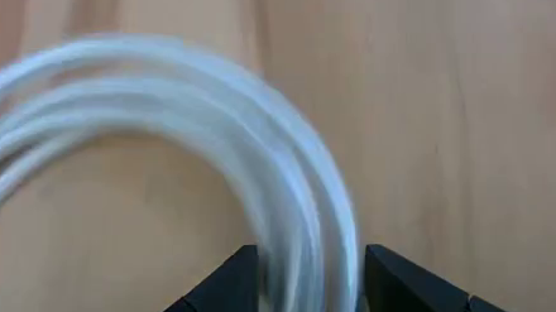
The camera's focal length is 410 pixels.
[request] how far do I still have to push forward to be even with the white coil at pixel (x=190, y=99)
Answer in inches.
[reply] Still 1.5 inches.
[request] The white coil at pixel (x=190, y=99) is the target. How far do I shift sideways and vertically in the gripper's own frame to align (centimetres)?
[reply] Move 4.0 centimetres left and 3.9 centimetres up.
